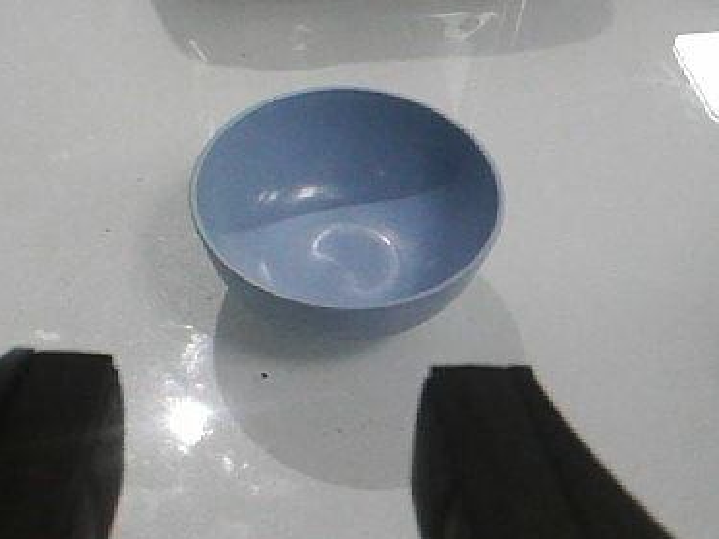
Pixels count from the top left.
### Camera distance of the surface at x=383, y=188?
46.3 centimetres

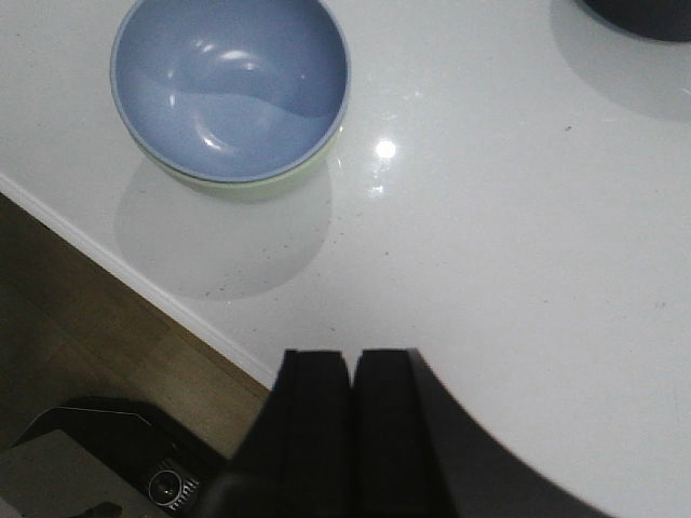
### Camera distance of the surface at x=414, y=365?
10.6 centimetres

